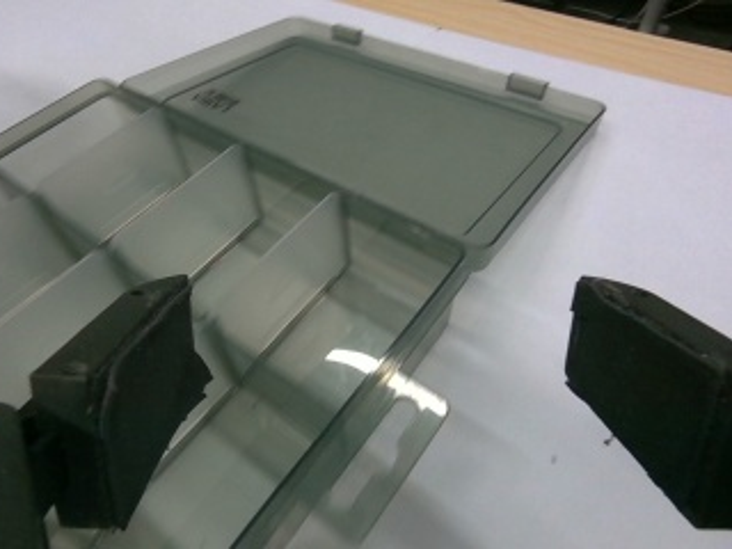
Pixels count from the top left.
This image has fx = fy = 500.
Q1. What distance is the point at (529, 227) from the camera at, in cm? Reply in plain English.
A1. The camera sees the point at (529, 227) at a depth of 21.2 centimeters.

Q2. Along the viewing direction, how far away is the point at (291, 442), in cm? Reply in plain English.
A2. Along the camera's viewing axis, the point at (291, 442) is 15.7 centimeters out.

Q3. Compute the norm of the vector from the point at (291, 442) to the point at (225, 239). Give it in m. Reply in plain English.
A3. distance from the point at (291, 442) to the point at (225, 239) is roughly 0.090 meters

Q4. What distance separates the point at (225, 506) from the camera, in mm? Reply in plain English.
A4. In this image, the depth of the point at (225, 506) is roughly 147 millimeters.

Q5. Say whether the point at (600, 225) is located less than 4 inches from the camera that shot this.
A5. no

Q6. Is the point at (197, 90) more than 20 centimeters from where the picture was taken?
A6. yes

